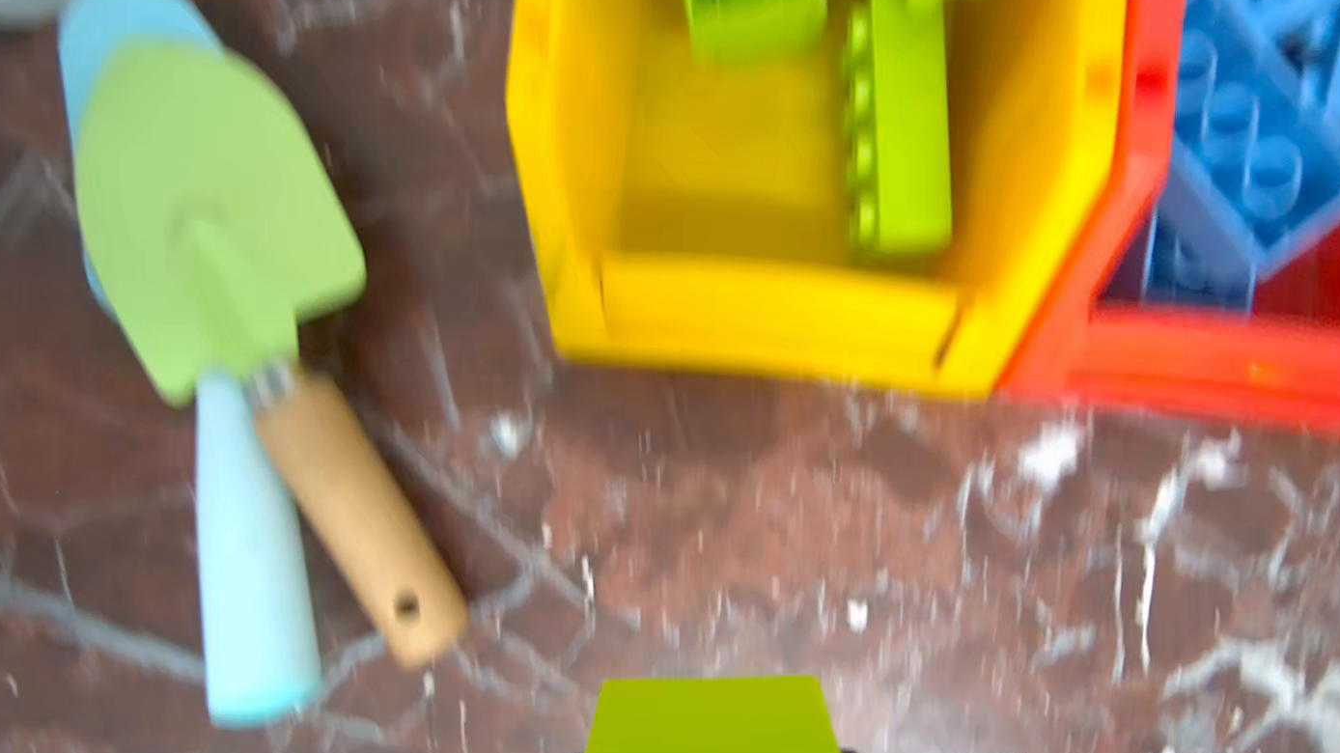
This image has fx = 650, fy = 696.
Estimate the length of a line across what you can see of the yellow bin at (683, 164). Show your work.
Actual size: about 12.1 cm
Opposite edges: (509, 78), (1116, 127)
Apparent size = sqrt((1116 - 509)^2 + (127 - 78)^2) = 609 px
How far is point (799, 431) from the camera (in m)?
0.208
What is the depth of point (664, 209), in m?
0.206
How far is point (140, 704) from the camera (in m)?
0.208
